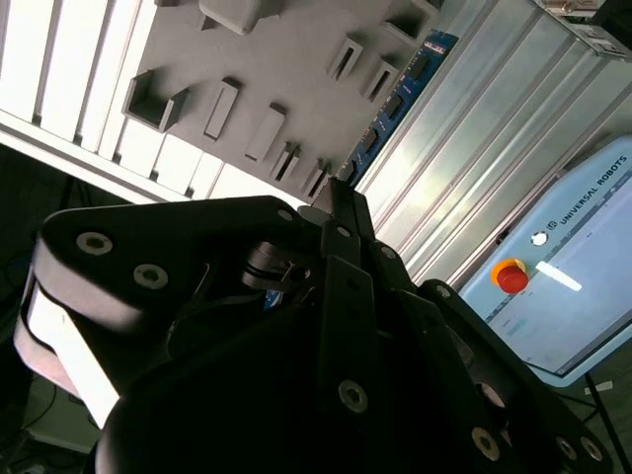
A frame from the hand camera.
Query: Please report the distance between the lens and the spot at (434,157). Measure in centimetres.
Result: 39.4 cm.
Query: Tell me which of the spot at (73,387) and the spot at (197,62) is more distant from the lens.
Result: The spot at (197,62).
Query: the depth at the spot at (31,196)? Measure in centimetres.
Result: 131.6 cm.
Query: From where this photo was taken, how far away is the spot at (246,353)? Measure in centimetres.
Result: 7.1 cm.
Query: Determine whether the spot at (592,72) is positioned at a distance of less than 80 cm from the camera.
Result: Yes.
